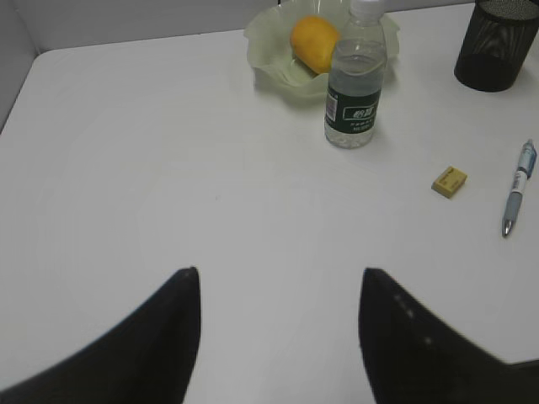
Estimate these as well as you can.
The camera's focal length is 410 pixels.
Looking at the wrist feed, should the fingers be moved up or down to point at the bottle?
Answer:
up
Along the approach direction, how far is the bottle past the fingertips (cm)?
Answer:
33.9
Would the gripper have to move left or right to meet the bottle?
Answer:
right
